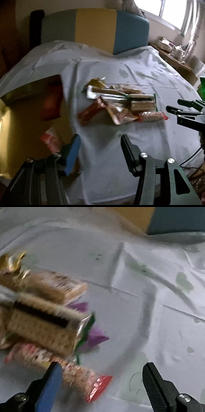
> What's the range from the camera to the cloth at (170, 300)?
approx. 28.1 cm
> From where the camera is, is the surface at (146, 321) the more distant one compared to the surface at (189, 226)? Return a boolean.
false
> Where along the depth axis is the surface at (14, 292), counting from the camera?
approx. 20.2 cm
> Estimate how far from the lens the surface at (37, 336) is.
approx. 17.1 cm
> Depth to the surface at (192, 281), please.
approx. 33.0 cm
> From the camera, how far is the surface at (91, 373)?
approx. 16.4 cm
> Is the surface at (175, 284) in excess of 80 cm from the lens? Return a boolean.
false
